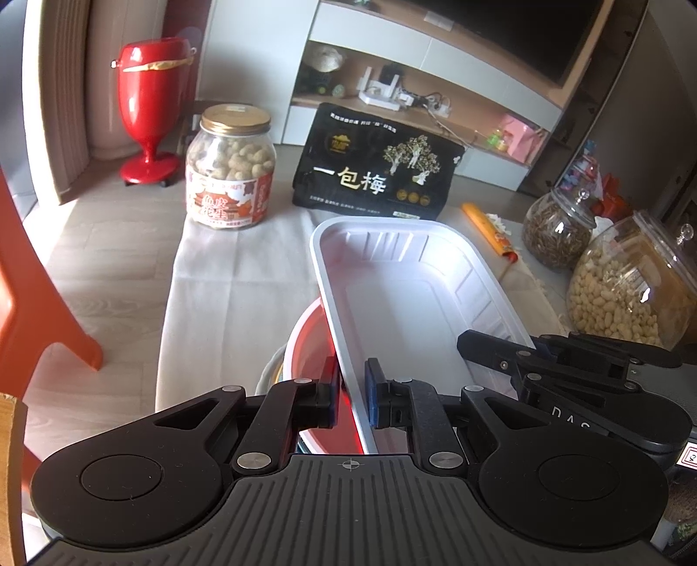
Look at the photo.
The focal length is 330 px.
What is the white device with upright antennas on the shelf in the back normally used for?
Providing Wi-Fi internet
Can you tell how far the surface at 562,127 is from the camera, in cm? A rough figure will do.
184 cm
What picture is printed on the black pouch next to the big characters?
Pale trees
Which would the camera see as farther away: the surface at 530,234 or the surface at 221,98?
The surface at 221,98
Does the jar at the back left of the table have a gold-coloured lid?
Yes, it does
Is the pale wood floor at 109,243 at a shallower depth than the smooth white rectangular plastic tray at 404,287?
Nope
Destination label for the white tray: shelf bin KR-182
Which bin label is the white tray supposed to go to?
KR-182
How far does the camera sit from the surface at 430,41, in cm? A rough figure will do.
122 cm
